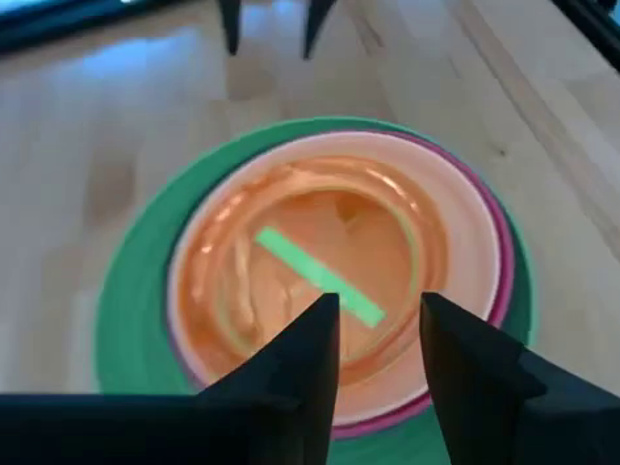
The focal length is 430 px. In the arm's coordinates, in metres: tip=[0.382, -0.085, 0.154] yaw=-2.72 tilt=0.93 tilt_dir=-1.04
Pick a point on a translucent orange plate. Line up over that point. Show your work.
Translucent orange plate: at (230, 300)
Where the gripper would land: (394, 395)
Error right in the image ≈ -0.091 m
Error up in the image ≈ 0.058 m
Image right, in the arm's axes = (cos(yaw), sin(yaw)) = (cos(-2.72), sin(-2.72)) = (-0.912, -0.409)
Image up, in the arm's axes = (-sin(yaw), cos(yaw)) = (0.409, -0.912)
Move = error right × image right + error up × image up = -0.091 × (-0.912, -0.409) + 0.058 × (0.409, -0.912) = (0.107, -0.016) m
Target = tip + move = (0.382, -0.085) + (0.107, -0.016) = (0.489, -0.101) m
Distance to move = √(0.107² + (-0.016)²) = 0.108 m
Already lined up (within 0.02 m)? 0.108 ≥ 0.02, so no
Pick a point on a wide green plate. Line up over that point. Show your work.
Wide green plate: at (132, 323)
Where the gripper would land: (394, 395)
Error right in the image ≈ -0.154 m
Error up in the image ≈ 0.049 m
Image right, in the arm's axes = (cos(yaw), sin(yaw)) = (cos(-2.72), sin(-2.72)) = (-0.912, -0.409)
Image up, in the arm's axes = (-sin(yaw), cos(yaw)) = (0.409, -0.912)
Move = error right × image right + error up × image up = -0.154 × (-0.912, -0.409) + 0.049 × (0.409, -0.912) = (0.160, 0.018) m
Target = tip + move = (0.382, -0.085) + (0.160, 0.018) = (0.542, -0.067) m
Distance to move = √(0.160² + 0.018²) = 0.161 m
Already lined up (within 0.02 m)? 0.161 ≥ 0.02, so no
